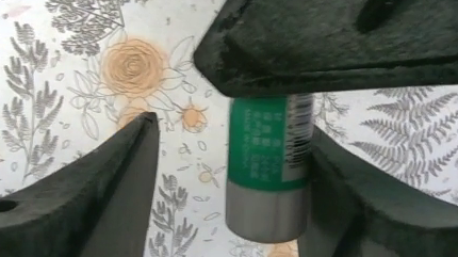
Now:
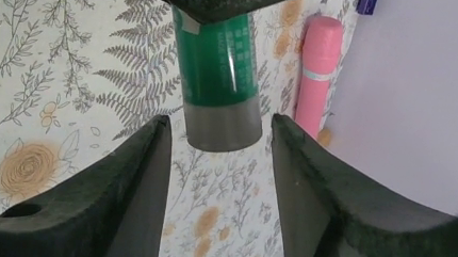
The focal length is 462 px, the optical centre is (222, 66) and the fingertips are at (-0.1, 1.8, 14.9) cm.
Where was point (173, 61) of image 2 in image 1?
[438, 140]
